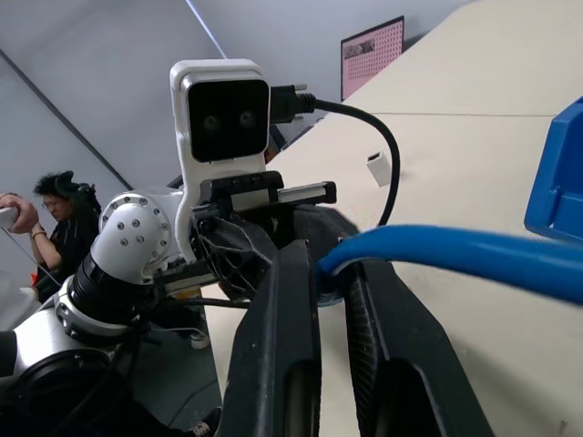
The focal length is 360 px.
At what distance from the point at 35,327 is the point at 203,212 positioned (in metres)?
0.208

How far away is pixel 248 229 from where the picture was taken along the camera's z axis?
0.139 metres

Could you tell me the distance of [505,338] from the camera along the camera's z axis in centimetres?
20.7

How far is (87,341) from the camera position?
0.271 m

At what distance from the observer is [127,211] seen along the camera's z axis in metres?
0.236

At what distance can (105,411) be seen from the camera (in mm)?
270

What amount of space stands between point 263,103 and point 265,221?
0.057m

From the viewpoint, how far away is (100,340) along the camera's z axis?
0.273 metres

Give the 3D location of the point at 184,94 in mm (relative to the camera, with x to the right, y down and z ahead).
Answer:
(-45, -55, 155)

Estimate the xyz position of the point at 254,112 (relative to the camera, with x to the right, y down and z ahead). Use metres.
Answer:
(-0.016, -0.052, 0.172)

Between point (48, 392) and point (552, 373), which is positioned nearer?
point (552, 373)

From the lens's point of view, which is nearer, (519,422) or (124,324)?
(519,422)

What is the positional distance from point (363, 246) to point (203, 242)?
104 millimetres

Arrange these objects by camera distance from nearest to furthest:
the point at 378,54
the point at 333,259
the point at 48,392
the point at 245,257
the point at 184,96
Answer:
1. the point at 333,259
2. the point at 245,257
3. the point at 184,96
4. the point at 48,392
5. the point at 378,54

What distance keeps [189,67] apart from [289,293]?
0.127 m

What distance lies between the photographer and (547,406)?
0.571 feet

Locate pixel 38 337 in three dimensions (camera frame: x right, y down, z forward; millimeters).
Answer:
(-185, 86, 265)

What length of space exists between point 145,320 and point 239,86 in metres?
0.204

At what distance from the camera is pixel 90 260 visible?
0.258 meters

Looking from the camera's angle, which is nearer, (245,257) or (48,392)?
(245,257)

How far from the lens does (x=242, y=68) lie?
164 mm

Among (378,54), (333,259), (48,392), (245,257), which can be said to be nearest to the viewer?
(333,259)

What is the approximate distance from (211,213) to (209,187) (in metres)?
0.015
